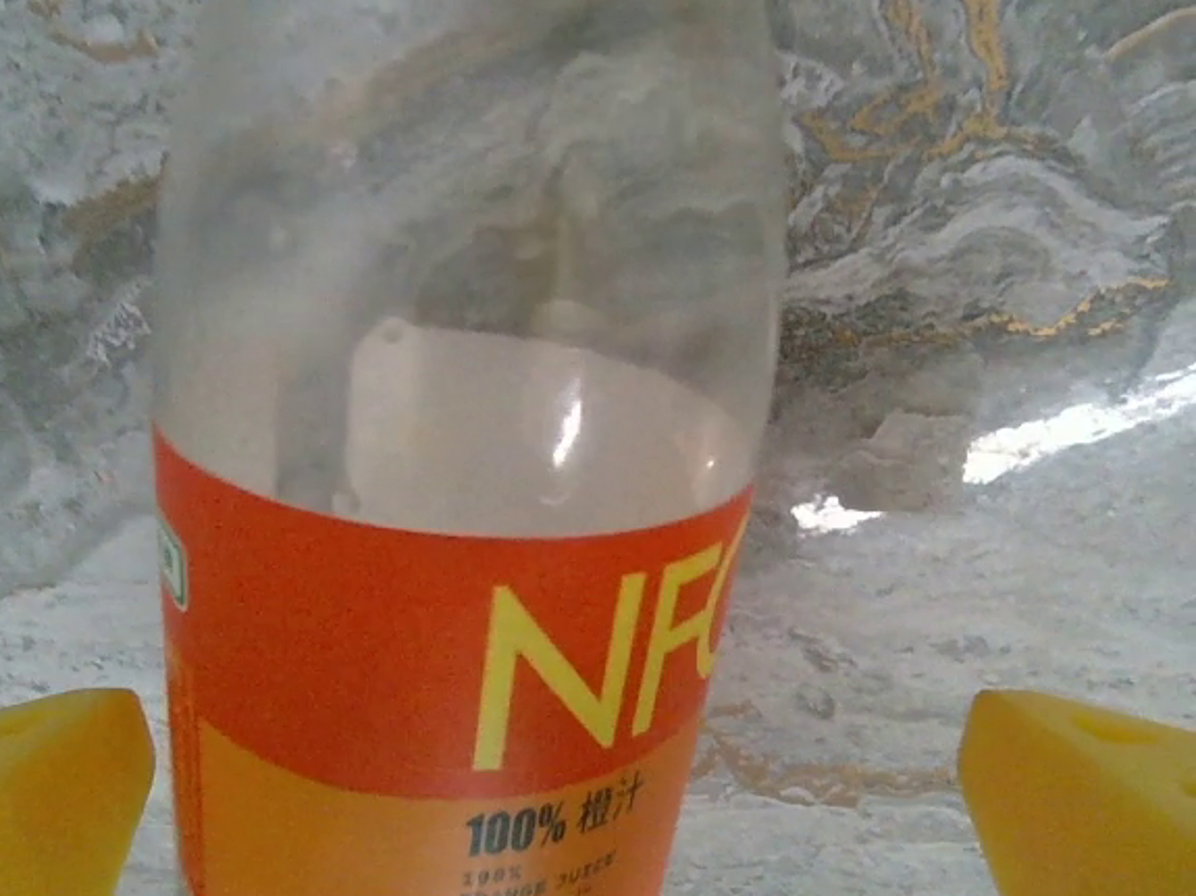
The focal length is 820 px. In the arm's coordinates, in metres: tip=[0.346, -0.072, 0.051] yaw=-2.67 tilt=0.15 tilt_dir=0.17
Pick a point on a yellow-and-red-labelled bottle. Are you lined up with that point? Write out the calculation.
Yellow-and-red-labelled bottle: pixel (469, 281)
Going straight down, the gripper lands at: (584, 569)
Error right in the image ≈ -0.014 m
Error up in the image ≈ 0.045 m
Image right, in the arm's axes = (cos(yaw), sin(yaw)) = (cos(-2.67), sin(-2.67)) = (-0.891, -0.454)
Image up, in the arm's axes = (-sin(yaw), cos(yaw)) = (0.454, -0.891)
Move = error right · image right + error up · image up = -0.014 · (-0.891, -0.454) + 0.045 · (0.454, -0.891) = (0.033, -0.034) m
Goal = tip + move = (0.346, -0.072) + (0.033, -0.034) = (0.379, -0.106) m
Distance to move = √(0.033² + (-0.034)²) = 0.047 m
Lined up (within 0.02 m)? 0.047 ≥ 0.02, so no
